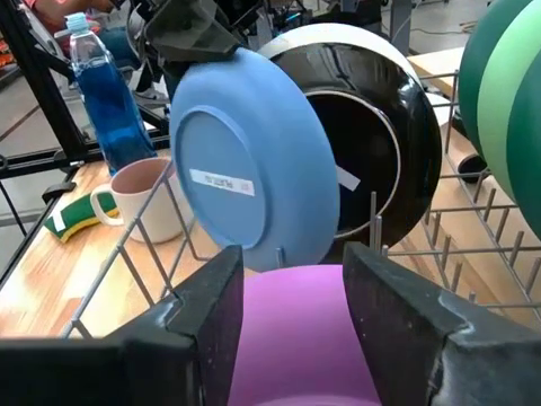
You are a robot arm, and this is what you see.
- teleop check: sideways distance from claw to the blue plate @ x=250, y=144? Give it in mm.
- Maybe 19 millimetres left.
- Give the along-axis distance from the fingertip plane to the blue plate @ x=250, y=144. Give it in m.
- The blue plate @ x=250, y=144: 0.148 metres.
